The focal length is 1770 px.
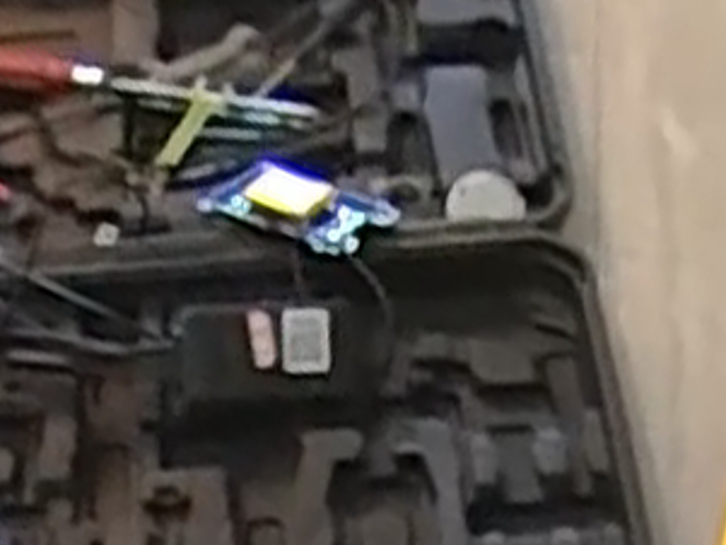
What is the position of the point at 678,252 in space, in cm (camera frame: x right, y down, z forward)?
(18.8, -1.2, 104.4)

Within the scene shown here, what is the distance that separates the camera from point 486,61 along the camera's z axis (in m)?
1.14

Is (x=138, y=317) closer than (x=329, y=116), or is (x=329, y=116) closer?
(x=138, y=317)

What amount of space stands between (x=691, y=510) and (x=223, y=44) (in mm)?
444

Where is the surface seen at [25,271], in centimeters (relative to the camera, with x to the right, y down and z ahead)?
(-19.1, 0.0, 102.9)

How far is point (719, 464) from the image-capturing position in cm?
95.5

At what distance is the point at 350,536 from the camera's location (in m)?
0.95

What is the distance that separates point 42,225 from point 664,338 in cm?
37.5

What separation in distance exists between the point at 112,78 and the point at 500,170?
9.81 inches

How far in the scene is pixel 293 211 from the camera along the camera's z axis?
1.04 m

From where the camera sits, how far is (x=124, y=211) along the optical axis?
3.535 feet

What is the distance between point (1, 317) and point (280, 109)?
0.751 feet

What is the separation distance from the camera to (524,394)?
99.6cm

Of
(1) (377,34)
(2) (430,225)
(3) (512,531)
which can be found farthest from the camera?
(1) (377,34)

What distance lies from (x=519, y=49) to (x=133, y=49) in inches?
10.27

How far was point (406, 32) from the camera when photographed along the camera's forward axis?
1.14 m

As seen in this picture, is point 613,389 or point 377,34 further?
point 377,34

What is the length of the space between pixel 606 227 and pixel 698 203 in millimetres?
79

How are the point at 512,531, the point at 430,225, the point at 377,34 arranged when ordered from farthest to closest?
the point at 377,34 → the point at 430,225 → the point at 512,531

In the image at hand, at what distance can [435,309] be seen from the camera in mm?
1045

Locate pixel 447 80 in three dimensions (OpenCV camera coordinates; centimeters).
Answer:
(5.4, -12.1, 112.0)

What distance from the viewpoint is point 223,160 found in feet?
3.63

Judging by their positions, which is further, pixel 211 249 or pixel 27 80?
pixel 27 80
